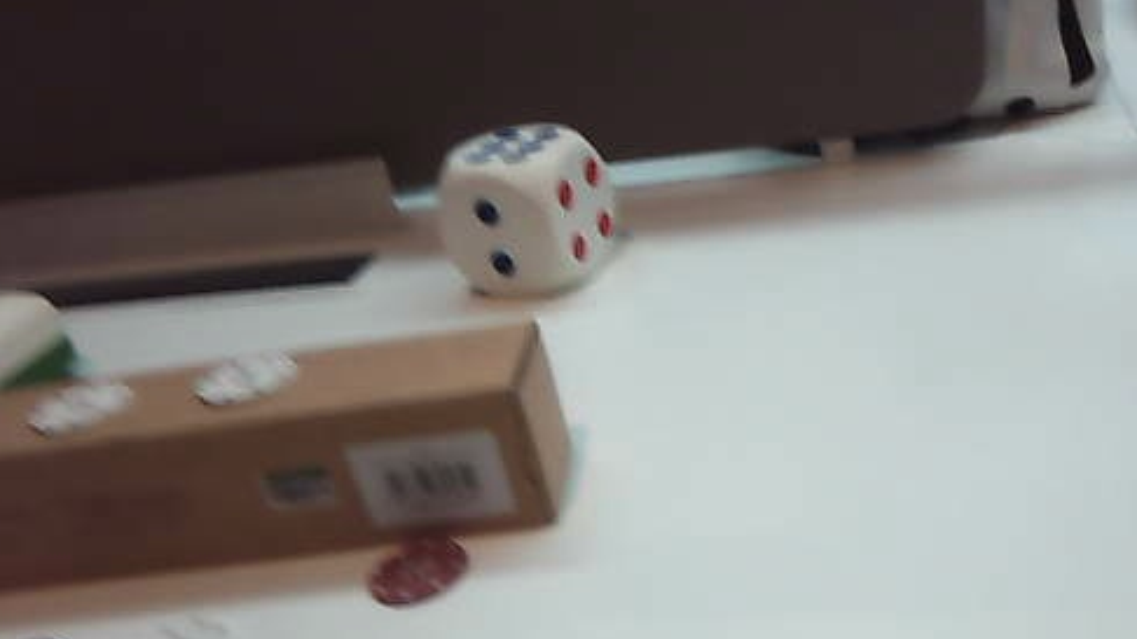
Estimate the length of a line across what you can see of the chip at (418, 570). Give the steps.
Actual span ≈ 4.0 cm
Opposite edges: (370, 595), (464, 548)
Apparent span = √((464 - 370)² + (595 - 548)²) = 105 px
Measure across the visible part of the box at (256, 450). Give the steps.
Actual span ≈ 8.2 cm
Opposite edges: (246, 364), (270, 560)
Apparent span = √((270 - 246)² + (560 - 364)²) = 197 px
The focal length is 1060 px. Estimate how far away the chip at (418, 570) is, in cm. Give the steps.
Distance from the camera = focal length · actual span / apparent span = 1060 · 4.0 / 105 = 40.4 cm
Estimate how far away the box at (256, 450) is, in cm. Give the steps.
Distance from the camera = focal length · actual span / apparent span = 1060 · 8.2 / 197 = 44.1 cm
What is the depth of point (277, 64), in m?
0.756
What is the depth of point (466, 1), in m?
0.713
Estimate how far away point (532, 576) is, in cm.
41.3
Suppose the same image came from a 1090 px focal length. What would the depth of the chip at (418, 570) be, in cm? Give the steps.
Distance from the camera = focal length · actual span / apparent span = 1090 · 4.0 / 105 = 41.5 cm
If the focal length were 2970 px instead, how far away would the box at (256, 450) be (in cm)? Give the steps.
Distance from the camera = focal length · actual span / apparent span = 2970 · 8.2 / 197 = 123.6 cm
